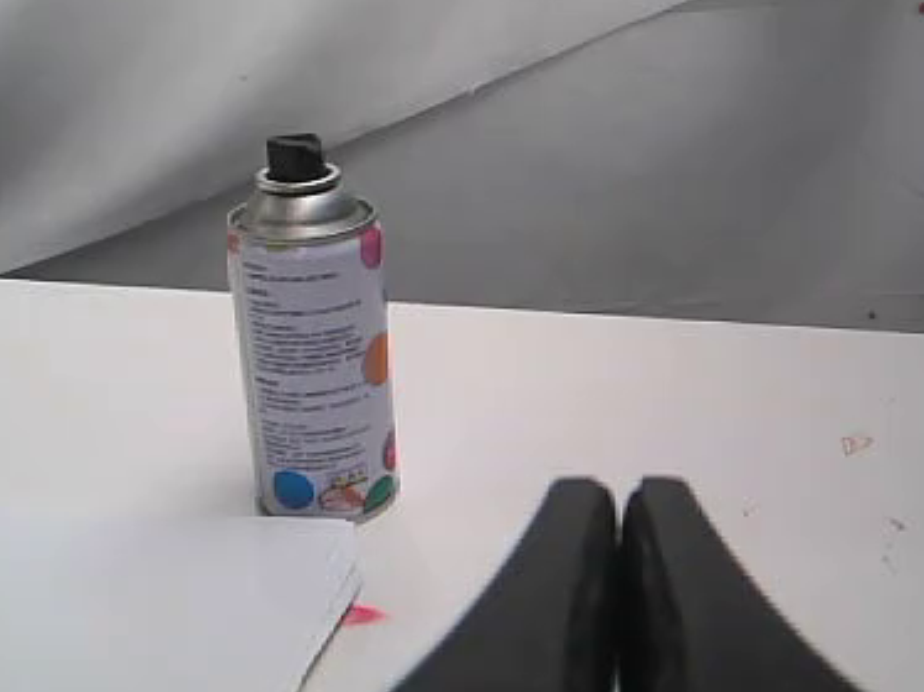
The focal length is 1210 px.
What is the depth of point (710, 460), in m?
0.576
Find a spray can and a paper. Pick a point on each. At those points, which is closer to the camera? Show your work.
Spray can: at (302, 238), depth ≈ 46.7 cm
Paper: at (40, 683), depth ≈ 42.3 cm
Compare the depths: 42.3 < 46.7
Closer: paper
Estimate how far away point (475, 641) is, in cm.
8.9
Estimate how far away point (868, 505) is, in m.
0.542
